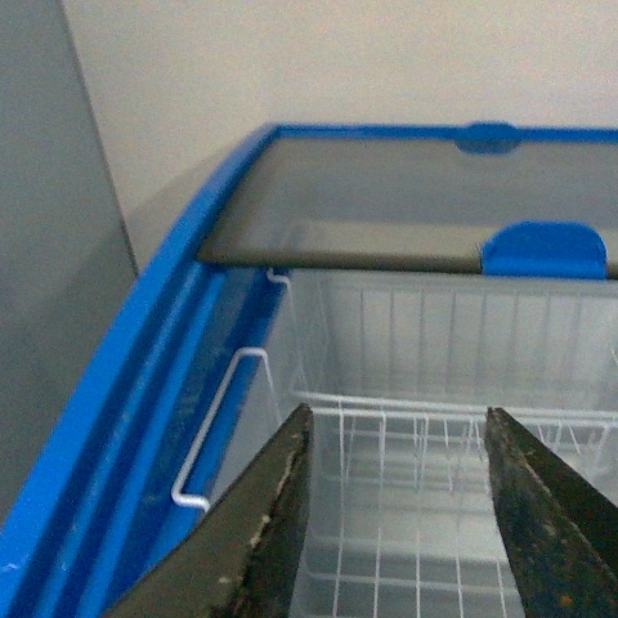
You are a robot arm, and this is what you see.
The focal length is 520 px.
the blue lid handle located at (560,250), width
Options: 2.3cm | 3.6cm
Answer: 3.6cm
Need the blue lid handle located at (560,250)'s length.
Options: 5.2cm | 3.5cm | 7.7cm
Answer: 7.7cm
